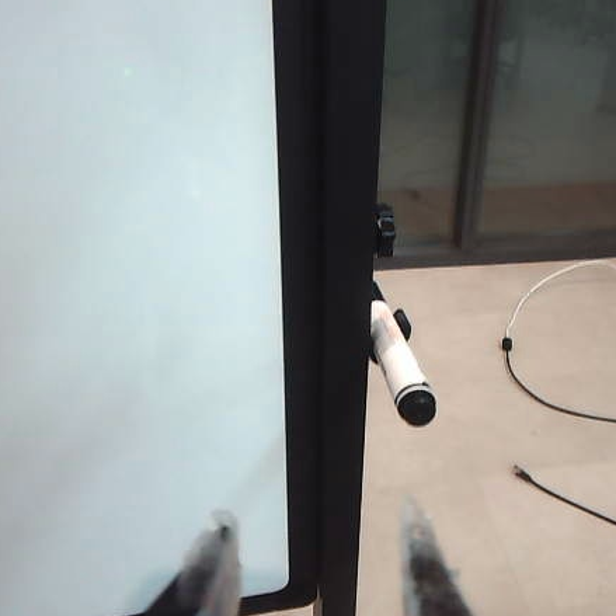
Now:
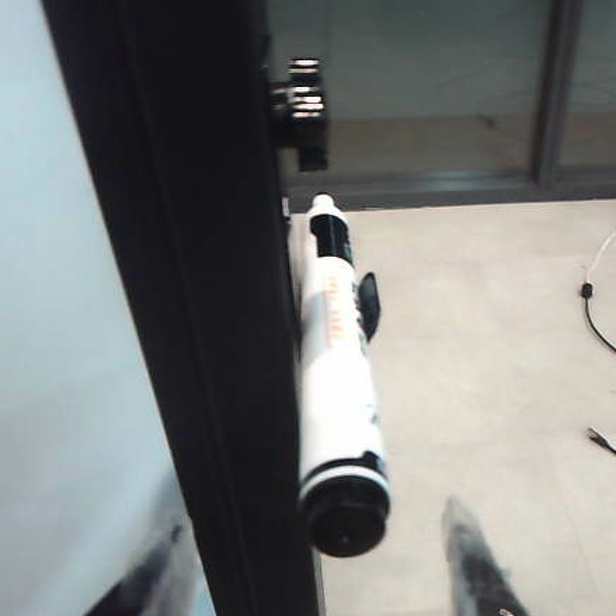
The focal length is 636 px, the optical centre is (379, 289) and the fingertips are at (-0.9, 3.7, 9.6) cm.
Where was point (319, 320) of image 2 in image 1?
[383, 332]
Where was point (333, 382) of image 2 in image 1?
[400, 357]
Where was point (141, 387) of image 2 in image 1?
[275, 384]
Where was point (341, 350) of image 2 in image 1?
[400, 344]
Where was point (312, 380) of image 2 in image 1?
[389, 357]
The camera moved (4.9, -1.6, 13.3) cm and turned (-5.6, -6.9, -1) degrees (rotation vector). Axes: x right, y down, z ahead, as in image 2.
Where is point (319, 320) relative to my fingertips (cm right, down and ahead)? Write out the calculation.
Same point in image 1: (383, 332)
Lens distortion: small
Without the rotation = (383, 332) rotated by (5.6, 6.9, 1) degrees = (460, 271)
Shift in x = 460 − 319 = 141 px
Pixels from centre = 460 − 379 = 81 px
Depth = (focal length × move right − pixels from centre × move ahead) / shift = (636 × 4.9 − 81 × 13.3) / 141 = (3116.4 − 1077.3) / 141 = 2039.1 / 141 = 14.5 cm
Right of the camera = (x − centre x) × depth / focal length = (319 − 379) × 14.5 / 636 = -1.4 cm
Down from the camera = (y − centre y) × depth / focal length = (320 − 289) × 14.5 / 636 = 0.7 cm
Offset = (right, down, depth) − fingertips = (-1.4, 0.7, 14.5) − (-0.9, 3.7, 9.6) = (-0.5, -3.0, 4.9) cm
Between the fingers? no
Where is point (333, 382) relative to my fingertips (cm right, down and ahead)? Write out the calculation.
Same point in image 1: (400, 357)
Lens distortion: small
Without the rotation = (400, 357) rotated by (5.6, 6.9, 1) degrees = (476, 296)
Shift in x = 476 − 333 = 143 px
Pixels from centre = 476 − 379 = 97 px
Depth = (focal length × move right − pixels from centre × move ahead) / shift = (636 × 4.9 − 97 × 13.3) / 143 = (3116.4 − 1290.1) / 143 = 1826.3 / 143 = 12.8 cm
Right of the camera = (x − centre x) × depth / focal length = (333 − 379) × 12.8 / 636 = -0.9 cm
Down from the camera = (y − centre y) × depth / focal length = (382 − 289) × 12.8 / 636 = 1.9 cm
Offset = (right, down, depth) − fingertips = (-0.9, 1.9, 12.8) − (-0.9, 3.7, 9.6) = (0.0, -1.8, 3.2) cm
Between the fingers? no
